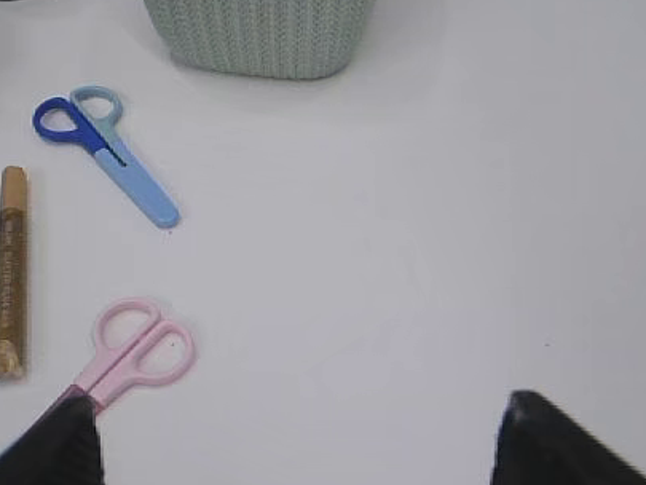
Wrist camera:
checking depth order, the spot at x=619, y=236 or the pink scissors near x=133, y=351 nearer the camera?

The pink scissors near x=133, y=351.

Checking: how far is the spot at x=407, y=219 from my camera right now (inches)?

Around 17.1 in.

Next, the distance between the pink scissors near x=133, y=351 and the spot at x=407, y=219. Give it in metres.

Around 0.165 m.

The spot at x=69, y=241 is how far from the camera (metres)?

Around 0.416 m.

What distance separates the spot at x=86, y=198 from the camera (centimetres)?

Around 43.6 cm.

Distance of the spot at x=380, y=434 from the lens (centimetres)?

Around 35.6 cm.

